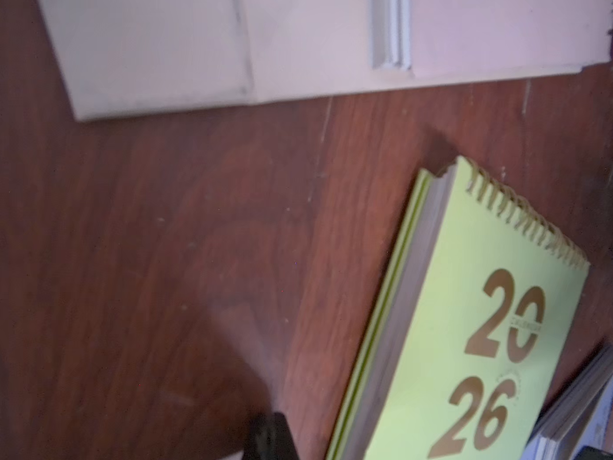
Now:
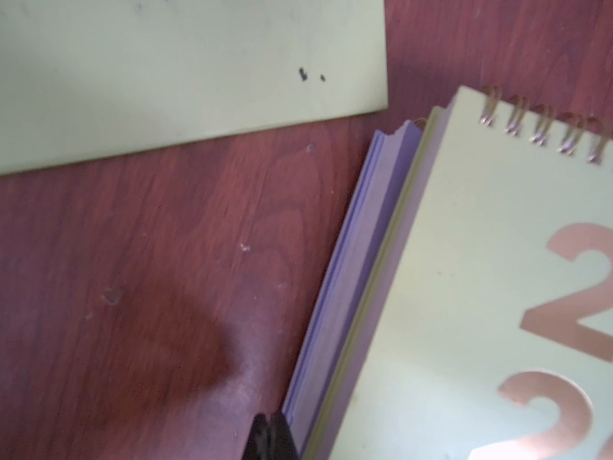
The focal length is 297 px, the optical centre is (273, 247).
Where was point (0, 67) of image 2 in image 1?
out of view
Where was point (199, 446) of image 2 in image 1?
out of view
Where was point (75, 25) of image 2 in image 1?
out of view
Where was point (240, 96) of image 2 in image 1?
out of view
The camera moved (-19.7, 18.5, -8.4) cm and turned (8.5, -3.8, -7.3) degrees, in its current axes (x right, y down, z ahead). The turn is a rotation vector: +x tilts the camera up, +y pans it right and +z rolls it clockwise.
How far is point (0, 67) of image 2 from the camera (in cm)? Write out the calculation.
Same point in image 1: out of view, so can't triangulate
Depth by eye ≈ 7.4 cm
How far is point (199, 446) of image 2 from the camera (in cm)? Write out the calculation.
Same point in image 1: out of view, so can't triangulate
Depth by eye ≈ 10.8 cm
